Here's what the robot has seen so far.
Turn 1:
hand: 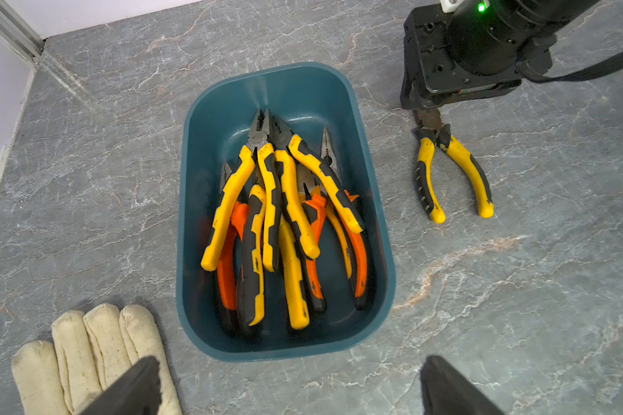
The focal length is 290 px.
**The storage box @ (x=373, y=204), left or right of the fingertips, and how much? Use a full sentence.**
Relative to the jaws, the side-to-side position of the storage box @ (x=373, y=204) is 2.7 in to the right.

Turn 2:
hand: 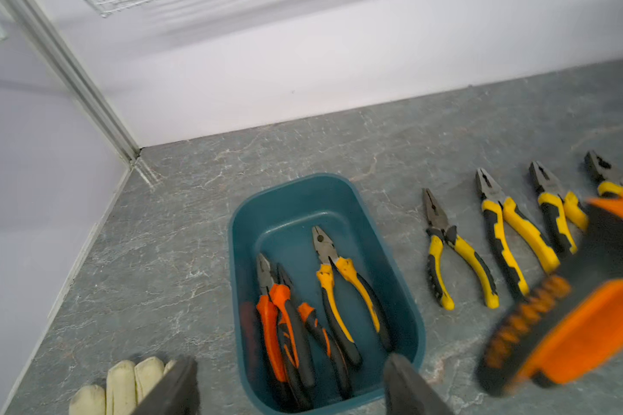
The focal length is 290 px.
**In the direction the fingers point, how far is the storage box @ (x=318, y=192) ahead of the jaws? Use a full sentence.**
Measured along the approach axis, the fingertips are short of the storage box @ (x=318, y=192) by 11.9 in.

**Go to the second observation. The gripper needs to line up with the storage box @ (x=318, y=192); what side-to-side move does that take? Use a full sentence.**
Laterally, the storage box @ (x=318, y=192) lies away from the gripper tips by 1.9 in to the right.

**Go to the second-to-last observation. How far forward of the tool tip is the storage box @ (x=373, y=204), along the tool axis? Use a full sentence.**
The approach depth from the fingertips to the storage box @ (x=373, y=204) is about 5.4 in.

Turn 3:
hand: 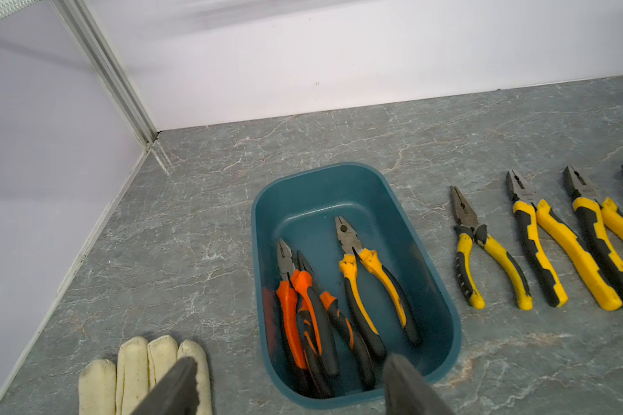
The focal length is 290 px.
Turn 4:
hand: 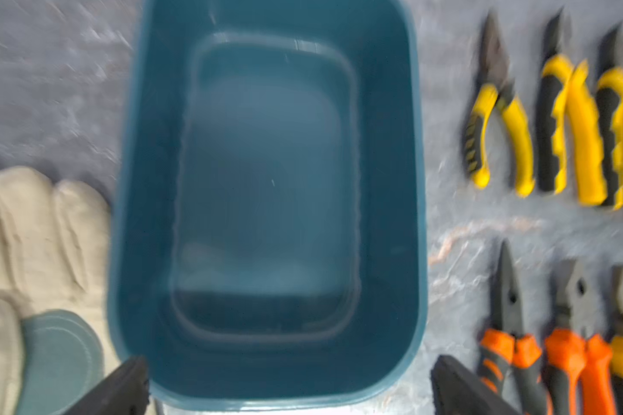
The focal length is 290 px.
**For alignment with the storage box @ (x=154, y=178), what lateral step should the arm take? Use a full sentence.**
Relative to the jaws, the side-to-side position of the storage box @ (x=154, y=178) is 3.1 in to the left.

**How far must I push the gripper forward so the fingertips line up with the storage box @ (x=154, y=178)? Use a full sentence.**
The remaining forward travel before the fingers are even with the storage box @ (x=154, y=178) is 4.0 in.

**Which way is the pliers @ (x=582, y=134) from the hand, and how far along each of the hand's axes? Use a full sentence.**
Relative to the gripper's fingertips, the pliers @ (x=582, y=134) are positioned 10.6 in to the right, 1.0 in up and 7.9 in forward.

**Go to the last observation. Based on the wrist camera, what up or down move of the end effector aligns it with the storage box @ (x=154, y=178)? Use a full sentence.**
In the wrist camera image, the vertical offset of the storage box @ (x=154, y=178) from the gripper's pointing line is 0.9 in up.

